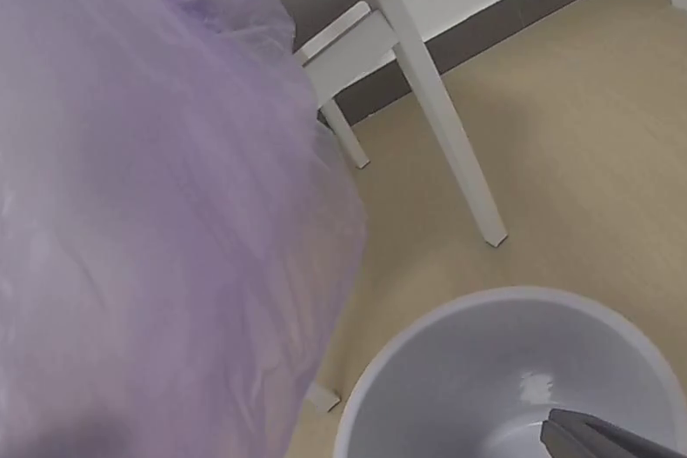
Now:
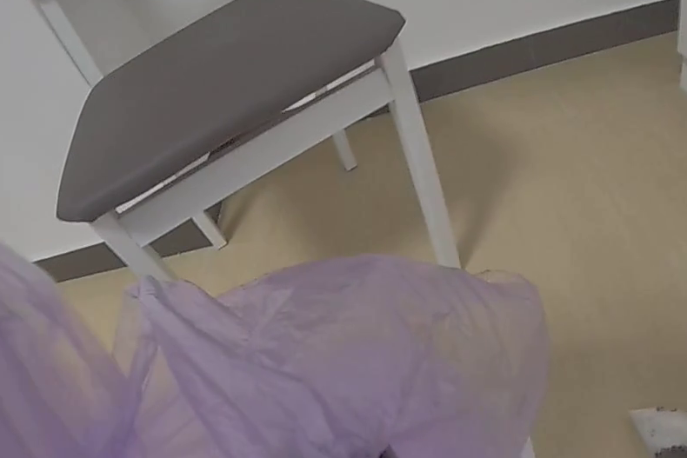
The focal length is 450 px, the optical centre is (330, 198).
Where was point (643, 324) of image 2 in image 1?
out of view
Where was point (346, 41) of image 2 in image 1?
out of view
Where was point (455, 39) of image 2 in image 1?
[440, 15]
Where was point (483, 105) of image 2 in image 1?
[482, 74]
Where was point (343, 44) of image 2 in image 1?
out of view
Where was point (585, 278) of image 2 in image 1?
[639, 206]
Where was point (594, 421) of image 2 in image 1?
out of view
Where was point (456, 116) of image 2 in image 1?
[458, 90]
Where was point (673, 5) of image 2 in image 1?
out of view
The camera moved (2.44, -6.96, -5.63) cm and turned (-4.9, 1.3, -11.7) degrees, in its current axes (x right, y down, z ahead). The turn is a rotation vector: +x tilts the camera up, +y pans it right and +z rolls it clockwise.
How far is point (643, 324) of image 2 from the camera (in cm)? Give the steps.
Match in image 1: out of view, so can't triangulate
Estimated depth ≈ 52.8 cm
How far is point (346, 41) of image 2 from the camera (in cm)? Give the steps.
Match in image 1: out of view, so can't triangulate
Estimated depth ≈ 40.8 cm
